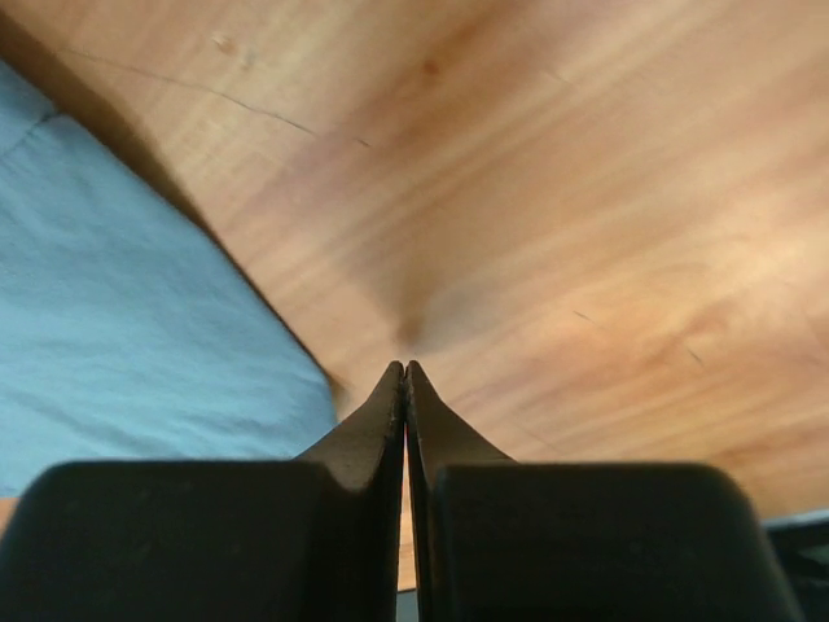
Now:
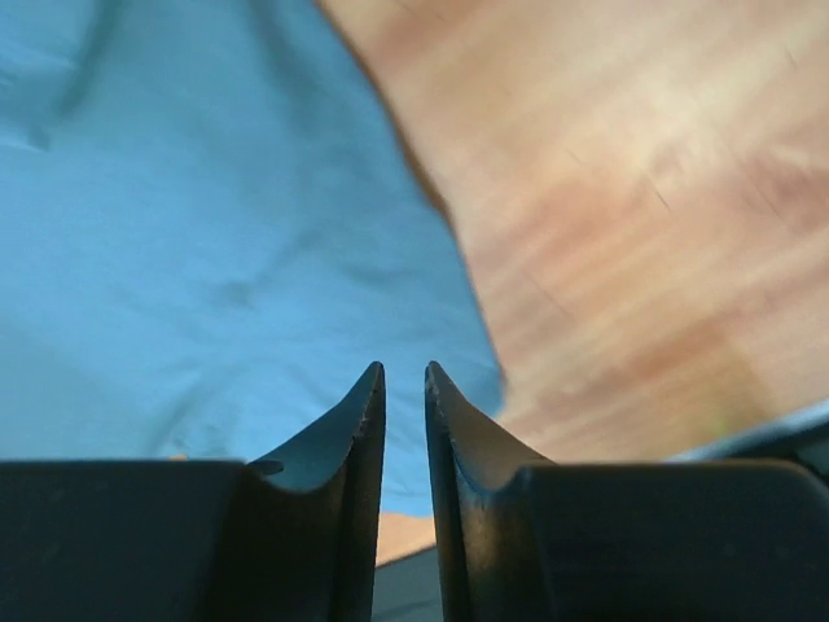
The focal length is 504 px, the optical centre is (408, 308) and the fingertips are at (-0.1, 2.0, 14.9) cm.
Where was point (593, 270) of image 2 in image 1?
[595, 413]
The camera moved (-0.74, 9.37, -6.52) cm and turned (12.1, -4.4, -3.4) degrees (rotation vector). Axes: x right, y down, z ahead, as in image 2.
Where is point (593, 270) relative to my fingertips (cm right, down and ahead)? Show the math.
Match in image 1: (595, 413)
Lens distortion: small
Corrected for the turn = (595, 413) rotated by (-12.1, 4.4, 3.4) degrees = (646, 551)
Shift in y = 551 - 270 = 281 px
Pixels from centre = 551 - 308 = 243 px
Depth = (focal length * move down - pixels from centre * move ahead) / shift = (504 * 9.37 - 243 * (-6.52)) / 281 = (4722.48 - (-1584.36)) / 281 = 6306.84 / 281 = 22.4 cm
Right of the camera = (x - centre x) * depth / focal length = (593 - 408) * 22.4 / 504 = 8.2 cm
Down from the camera = (y - centre y) * depth / focal length = (270 - 308) * 22.4 / 504 = -1.7 cm
From the fingertips = (right, down, depth) - fingertips = (8.2, -1.7, 22.4) - (-0.1, 2.0, 14.9) = (8.3, -3.7, 7.5) cm
Would the fingertips close on that exact spot? no
